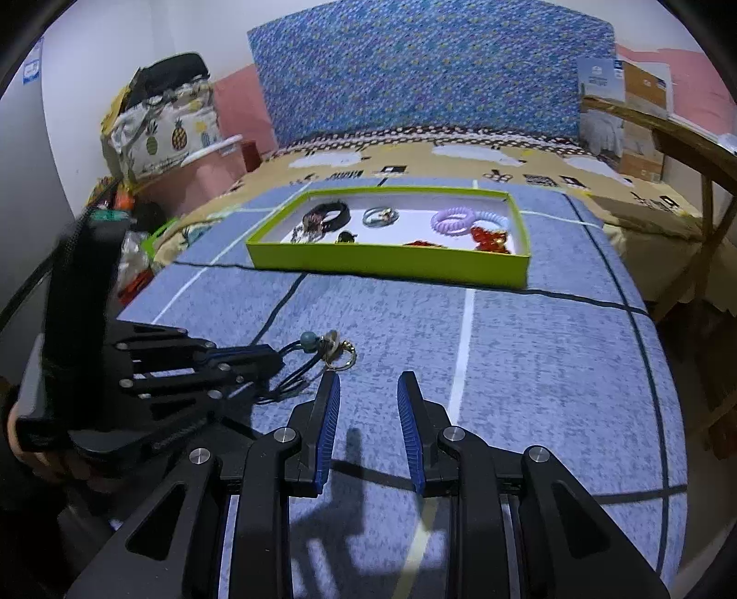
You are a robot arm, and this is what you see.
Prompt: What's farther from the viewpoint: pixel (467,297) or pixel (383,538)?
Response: Pixel (467,297), I'd say.

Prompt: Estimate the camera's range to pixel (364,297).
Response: Looks like 0.234 metres.

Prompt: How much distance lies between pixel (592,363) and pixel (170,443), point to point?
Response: They're about 0.247 metres apart.

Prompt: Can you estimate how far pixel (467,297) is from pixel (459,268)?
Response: ~0.025 metres

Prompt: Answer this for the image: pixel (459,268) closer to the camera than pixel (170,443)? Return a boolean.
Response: False

